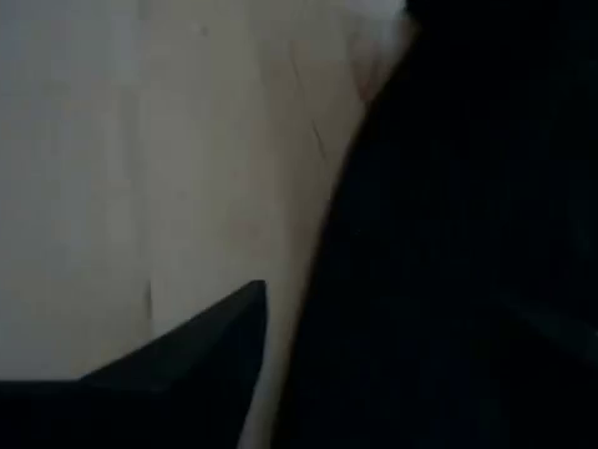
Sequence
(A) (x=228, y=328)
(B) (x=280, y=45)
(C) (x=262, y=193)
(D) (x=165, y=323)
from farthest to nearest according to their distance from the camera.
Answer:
1. (B) (x=280, y=45)
2. (C) (x=262, y=193)
3. (D) (x=165, y=323)
4. (A) (x=228, y=328)

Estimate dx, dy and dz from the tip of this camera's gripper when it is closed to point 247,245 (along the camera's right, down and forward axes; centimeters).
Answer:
(-3.7, -1.2, 3.4)

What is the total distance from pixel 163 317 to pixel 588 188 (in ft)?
0.665

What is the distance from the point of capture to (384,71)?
199 mm

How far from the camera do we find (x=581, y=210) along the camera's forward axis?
18.5cm

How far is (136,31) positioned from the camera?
161mm

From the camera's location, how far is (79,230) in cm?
12.6

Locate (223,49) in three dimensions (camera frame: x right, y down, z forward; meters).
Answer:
(-0.031, -0.073, 0.172)

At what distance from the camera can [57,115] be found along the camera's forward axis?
13.8 cm

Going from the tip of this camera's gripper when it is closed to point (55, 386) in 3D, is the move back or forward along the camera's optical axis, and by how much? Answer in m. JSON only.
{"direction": "back", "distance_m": 0.071}

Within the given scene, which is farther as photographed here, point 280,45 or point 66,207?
point 280,45

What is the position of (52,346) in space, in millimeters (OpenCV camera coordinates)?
(-66, 33, 113)

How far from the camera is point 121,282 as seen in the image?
0.408 ft

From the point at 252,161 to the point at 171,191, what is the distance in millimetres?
32

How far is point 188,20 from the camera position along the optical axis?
0.172m

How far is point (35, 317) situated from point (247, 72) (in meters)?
0.116

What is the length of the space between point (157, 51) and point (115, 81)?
0.87 inches

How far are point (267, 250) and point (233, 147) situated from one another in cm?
4.2

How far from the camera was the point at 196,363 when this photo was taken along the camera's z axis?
0.063 metres

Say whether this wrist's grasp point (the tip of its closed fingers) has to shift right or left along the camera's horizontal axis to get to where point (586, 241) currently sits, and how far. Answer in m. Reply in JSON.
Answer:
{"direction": "right", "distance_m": 0.115}

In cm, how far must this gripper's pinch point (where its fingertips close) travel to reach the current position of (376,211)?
5.7

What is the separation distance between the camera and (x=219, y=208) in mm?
143

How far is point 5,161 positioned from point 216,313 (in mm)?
91

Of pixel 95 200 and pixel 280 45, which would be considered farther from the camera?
pixel 280 45

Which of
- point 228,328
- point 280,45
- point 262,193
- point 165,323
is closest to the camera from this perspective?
point 228,328

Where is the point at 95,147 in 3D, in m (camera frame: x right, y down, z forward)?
(-0.067, -0.025, 0.138)
